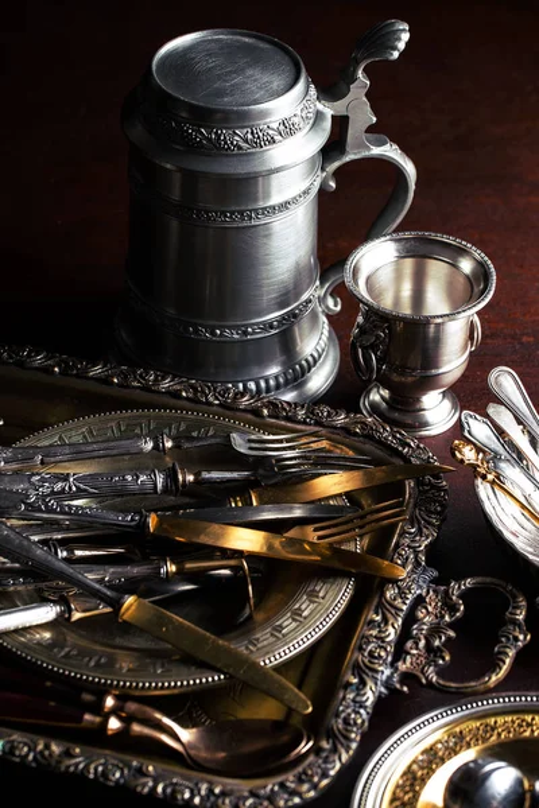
For this image, determine the depth of the tankard hinged lid. A rough figure will do.
About 998 mm.
Compute the norm of the vector from the spoon located at <243, 745> to the knife located at <272, 546>. A rough figure will do.
I'd say 100 mm.
From the point at <410, 502>, how far is the fork located at <352, 524>? A rough figure will do.
approx 33 mm
Which is the closer of the two, the point at <375, 356> or the point at <41, 672>?
I'd say the point at <41, 672>.
Tell me the distance from the viewpoint to the knife located at <272, 546>. A rough figure will do.
Maybe 924 mm.
What depth would a depth sensor at the camera report for the fork located at <352, 524>? A rough figure will do.
Close to 949 mm.
